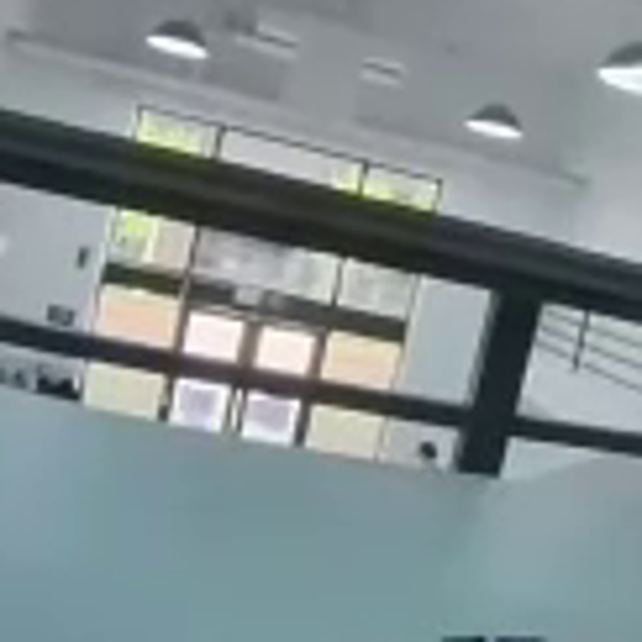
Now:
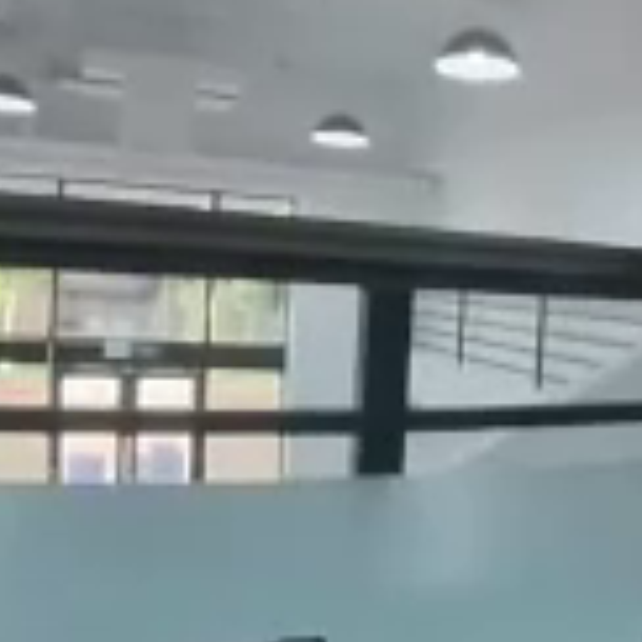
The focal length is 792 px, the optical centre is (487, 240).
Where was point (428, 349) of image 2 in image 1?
[547, 352]
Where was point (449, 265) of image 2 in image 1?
[583, 285]
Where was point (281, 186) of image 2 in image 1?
[430, 167]
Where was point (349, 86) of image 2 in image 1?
[512, 80]
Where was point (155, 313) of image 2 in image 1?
[289, 269]
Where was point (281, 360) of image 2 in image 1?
[401, 333]
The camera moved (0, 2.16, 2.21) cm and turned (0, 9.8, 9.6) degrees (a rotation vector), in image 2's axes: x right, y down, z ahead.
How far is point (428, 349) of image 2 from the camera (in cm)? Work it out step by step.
In image 1: (547, 352)
Lens distortion: small
Corrected for the turn = (547, 352) rotated by (0, -9.8, -9.6) degrees = (430, 352)
Disparity in y = 352 - 349 = 3 px, too small to triangulate
Depth by eye ≈ 670.8 cm
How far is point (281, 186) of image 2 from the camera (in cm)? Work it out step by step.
In image 1: (430, 167)
Lens distortion: small
Corrected for the turn = (430, 167) rotated by (0, -9.8, -9.6) degrees = (280, 187)
Disparity in x = 280 - 281 = -1 px, too small to triangulate
Depth by eye ≈ 668.5 cm
